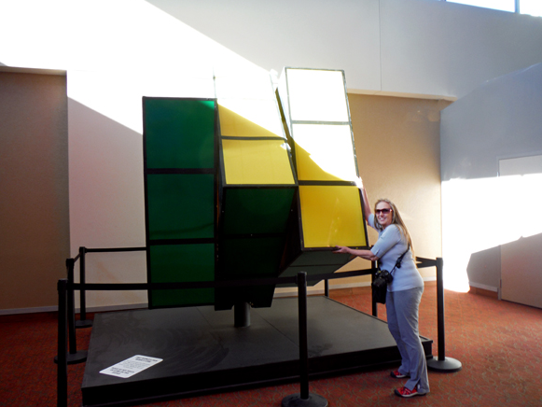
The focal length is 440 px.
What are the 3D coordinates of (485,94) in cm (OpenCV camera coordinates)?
(370, -187, 761)

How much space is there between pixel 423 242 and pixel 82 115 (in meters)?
6.40

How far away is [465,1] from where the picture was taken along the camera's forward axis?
8795mm

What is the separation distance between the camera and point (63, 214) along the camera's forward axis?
263 inches

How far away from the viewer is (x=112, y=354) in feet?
14.1

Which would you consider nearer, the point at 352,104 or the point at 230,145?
the point at 230,145

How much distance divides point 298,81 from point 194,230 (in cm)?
190

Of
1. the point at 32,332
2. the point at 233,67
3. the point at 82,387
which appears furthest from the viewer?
the point at 233,67

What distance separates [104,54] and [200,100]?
3.21 m

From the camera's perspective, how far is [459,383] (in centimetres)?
401

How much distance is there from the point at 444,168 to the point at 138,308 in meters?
6.16

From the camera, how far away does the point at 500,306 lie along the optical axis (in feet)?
22.6

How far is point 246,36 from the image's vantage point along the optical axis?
23.9 ft

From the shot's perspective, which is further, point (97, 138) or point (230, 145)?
point (97, 138)

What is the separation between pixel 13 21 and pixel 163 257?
4.55 m

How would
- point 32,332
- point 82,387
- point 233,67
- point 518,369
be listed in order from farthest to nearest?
1. point 233,67
2. point 32,332
3. point 518,369
4. point 82,387

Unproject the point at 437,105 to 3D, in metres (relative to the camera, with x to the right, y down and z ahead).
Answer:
(3.27, -1.92, 8.69)

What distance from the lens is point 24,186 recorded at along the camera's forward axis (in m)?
6.54

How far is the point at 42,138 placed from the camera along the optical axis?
6.63 metres

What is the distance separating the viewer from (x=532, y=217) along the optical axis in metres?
6.72

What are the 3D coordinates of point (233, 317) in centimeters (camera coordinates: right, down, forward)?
(-48, 147, 564)

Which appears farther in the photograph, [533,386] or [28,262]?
[28,262]

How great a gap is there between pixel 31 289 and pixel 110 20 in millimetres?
4251
